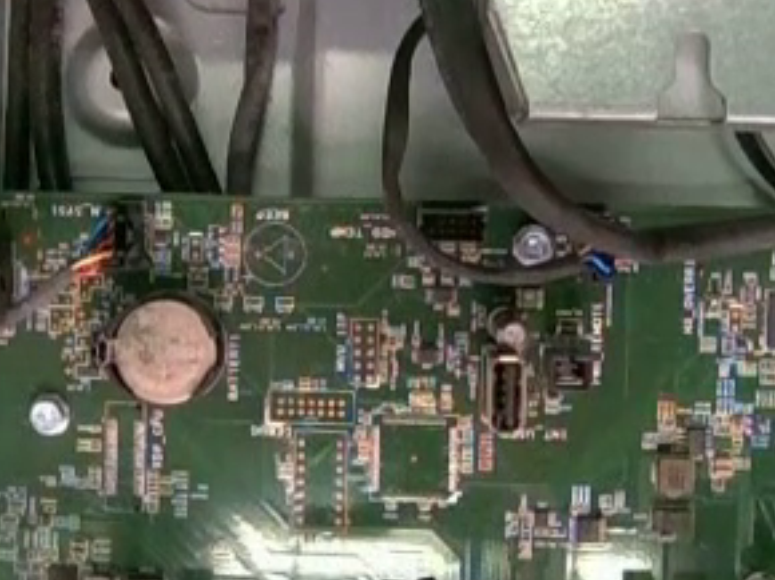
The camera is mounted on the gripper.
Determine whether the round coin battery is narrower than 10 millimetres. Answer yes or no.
no
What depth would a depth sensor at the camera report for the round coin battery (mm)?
202 millimetres
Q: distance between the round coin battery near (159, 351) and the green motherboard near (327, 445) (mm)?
38 millimetres
